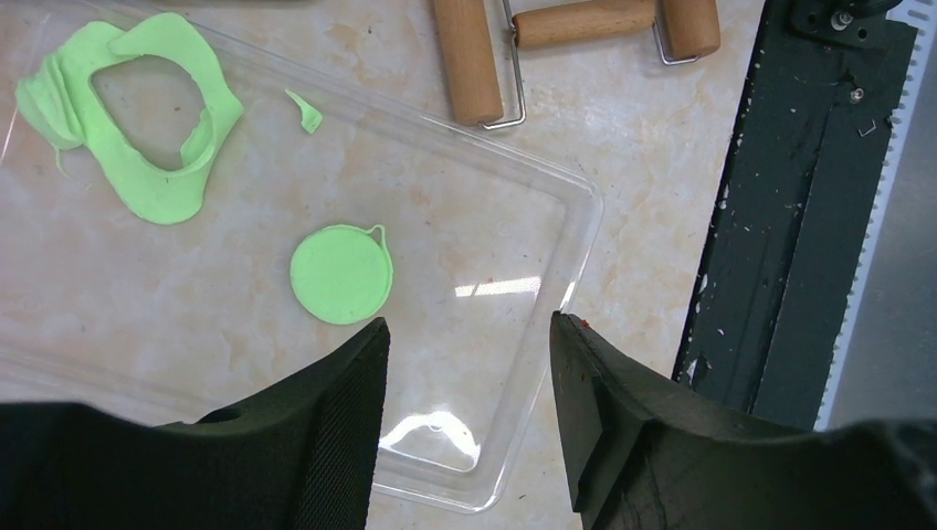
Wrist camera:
- If a plate must go to the right of both the black rail at pixel (796, 221) and the wooden roller at pixel (470, 61) in the image, which one must it go beside, the black rail at pixel (796, 221) or the wooden roller at pixel (470, 61)?
- the black rail
- Someone behind the camera is looking at the black rail at pixel (796, 221). Which way should they turn their head to see the small scrap at pixel (305, 112), left or right?
- left
- Scanning the picture left to right like English text, which would you reach first, the wooden roller at pixel (470, 61) or the small scrap at pixel (305, 112)?
- the small scrap
